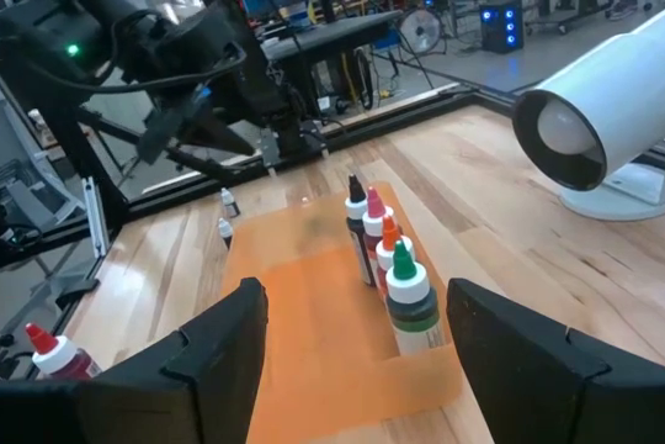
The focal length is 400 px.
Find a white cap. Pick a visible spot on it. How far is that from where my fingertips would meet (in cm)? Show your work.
Where the fingertips would meet: pixel (359, 293), depth ~ 10.9 cm
White cap: pixel (408, 291), depth ~ 25.9 cm
Forward = object depth - fingertip depth = 25.9 - 10.9 = 15.0 cm
Right of the fingertips ~ 4.6 cm
Down from the fingertips ~ 2.4 cm
Distance = sqrt(forward**2 + right**2 + down**2) = sqrt(15.0**2 + 4.6**2 + 2.4**2) = 15.9 cm
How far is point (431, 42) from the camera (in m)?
4.552
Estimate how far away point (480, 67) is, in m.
3.813
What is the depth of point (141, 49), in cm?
36.5
